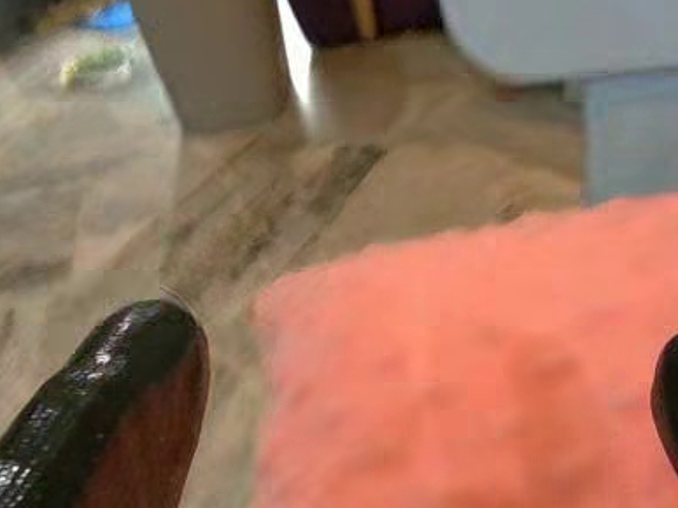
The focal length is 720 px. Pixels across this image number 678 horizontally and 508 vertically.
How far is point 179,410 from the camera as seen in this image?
9.3 centimetres

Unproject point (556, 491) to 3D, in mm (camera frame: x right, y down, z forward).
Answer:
(46, 51, 145)

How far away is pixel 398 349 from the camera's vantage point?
193 mm

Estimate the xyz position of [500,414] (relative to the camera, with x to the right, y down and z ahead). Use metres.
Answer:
(0.038, 0.038, 0.164)

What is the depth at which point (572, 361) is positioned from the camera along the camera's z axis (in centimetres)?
16.7

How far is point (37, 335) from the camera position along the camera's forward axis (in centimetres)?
101.4

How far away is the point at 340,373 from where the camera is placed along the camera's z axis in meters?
0.197

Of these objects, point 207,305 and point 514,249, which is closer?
point 514,249

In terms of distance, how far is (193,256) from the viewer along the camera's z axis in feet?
3.601

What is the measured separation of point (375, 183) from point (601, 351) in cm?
101.1

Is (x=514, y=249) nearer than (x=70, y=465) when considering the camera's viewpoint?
No

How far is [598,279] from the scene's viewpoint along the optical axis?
0.616ft

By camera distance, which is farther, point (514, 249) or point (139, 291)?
point (139, 291)

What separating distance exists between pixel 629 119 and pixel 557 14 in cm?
5.4

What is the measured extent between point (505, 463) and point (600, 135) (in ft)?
0.610

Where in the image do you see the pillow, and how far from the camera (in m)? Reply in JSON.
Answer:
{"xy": [577, 475], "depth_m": 0.146}

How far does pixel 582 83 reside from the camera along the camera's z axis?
29.1 cm
